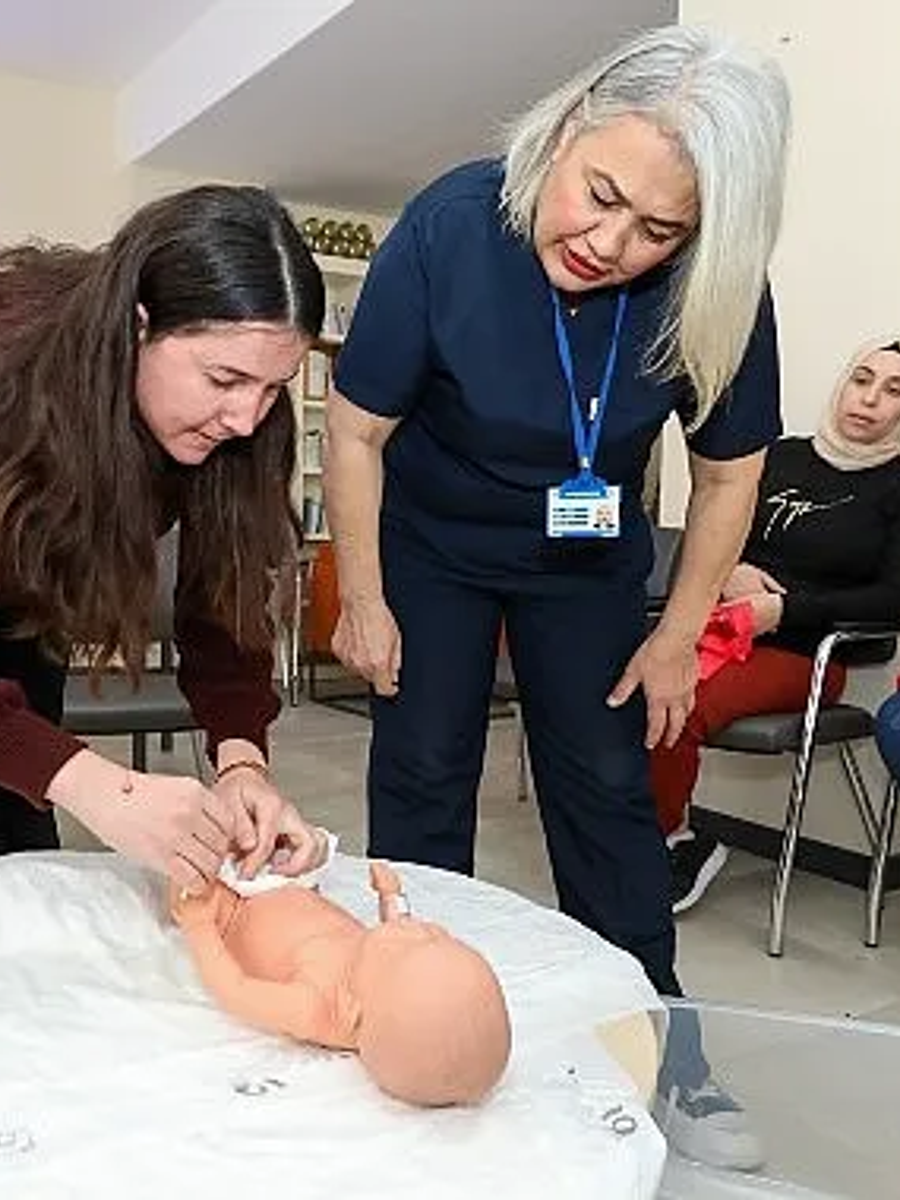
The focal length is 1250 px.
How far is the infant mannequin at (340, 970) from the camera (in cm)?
90.8
